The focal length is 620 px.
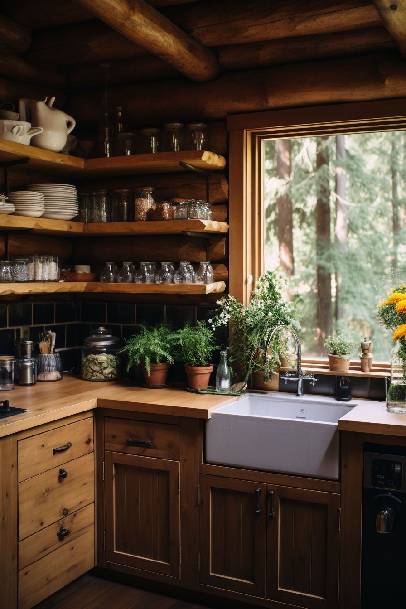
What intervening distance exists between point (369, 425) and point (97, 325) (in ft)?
6.49

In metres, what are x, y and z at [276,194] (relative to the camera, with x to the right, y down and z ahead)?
(0.42, -0.63, 3.55)

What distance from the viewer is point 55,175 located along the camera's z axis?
378 cm

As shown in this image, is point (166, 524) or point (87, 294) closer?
point (166, 524)

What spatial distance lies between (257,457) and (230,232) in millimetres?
1283

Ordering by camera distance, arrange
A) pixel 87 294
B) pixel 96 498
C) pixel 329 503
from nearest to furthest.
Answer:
pixel 329 503 < pixel 96 498 < pixel 87 294

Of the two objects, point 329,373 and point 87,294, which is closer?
point 329,373

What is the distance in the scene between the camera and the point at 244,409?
10.6 feet

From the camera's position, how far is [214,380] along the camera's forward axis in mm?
3527

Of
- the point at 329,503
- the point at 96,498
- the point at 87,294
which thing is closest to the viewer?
the point at 329,503

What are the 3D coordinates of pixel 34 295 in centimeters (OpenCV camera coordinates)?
(-100, -6, 368)

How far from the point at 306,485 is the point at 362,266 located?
4.06 ft

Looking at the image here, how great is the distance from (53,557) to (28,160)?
196 cm

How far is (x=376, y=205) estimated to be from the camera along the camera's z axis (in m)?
3.25

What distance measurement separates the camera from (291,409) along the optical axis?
3.20 meters

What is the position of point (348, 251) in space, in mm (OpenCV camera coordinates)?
(782, -284, 3340)

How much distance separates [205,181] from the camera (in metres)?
3.52

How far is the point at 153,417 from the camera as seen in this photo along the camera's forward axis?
3.00 m

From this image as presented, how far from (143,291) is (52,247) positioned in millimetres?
794

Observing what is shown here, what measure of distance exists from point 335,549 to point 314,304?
1315 mm

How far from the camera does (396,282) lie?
322cm

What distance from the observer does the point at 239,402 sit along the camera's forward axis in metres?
3.17

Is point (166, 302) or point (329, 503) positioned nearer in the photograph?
point (329, 503)
